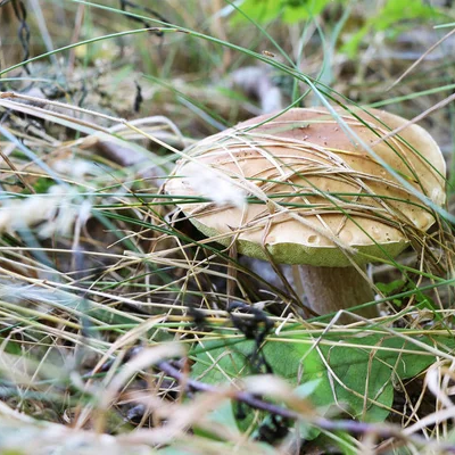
Which one's further back, the mushroom cap located at (315, 185) or the mushroom stem located at (336, 290)?
1: the mushroom cap 2: the mushroom stem
2
Let me know the length of the green leaf located at (329, 369).
1: 2.1 inches 2: 4.1 inches
2
